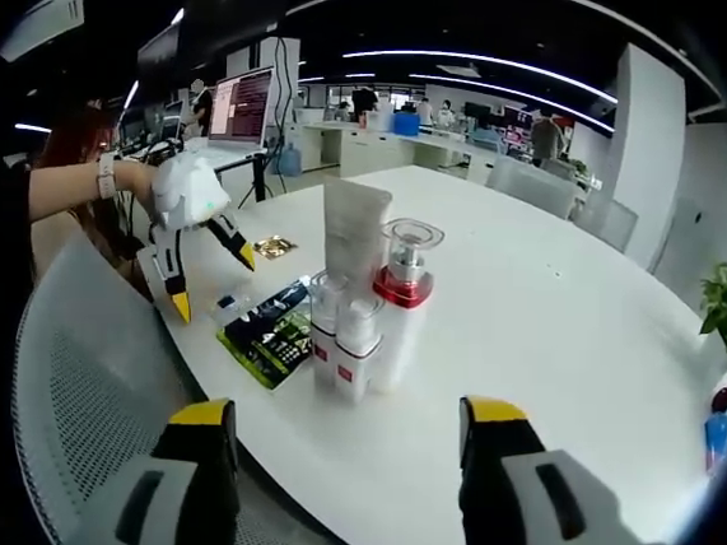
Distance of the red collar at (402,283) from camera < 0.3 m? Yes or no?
Yes
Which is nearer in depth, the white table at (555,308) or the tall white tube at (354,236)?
The tall white tube
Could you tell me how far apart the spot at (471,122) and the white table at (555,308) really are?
4.87 m
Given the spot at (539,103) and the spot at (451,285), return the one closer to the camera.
The spot at (451,285)
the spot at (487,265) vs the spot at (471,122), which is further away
The spot at (471,122)
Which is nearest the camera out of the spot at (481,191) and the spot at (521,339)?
The spot at (521,339)
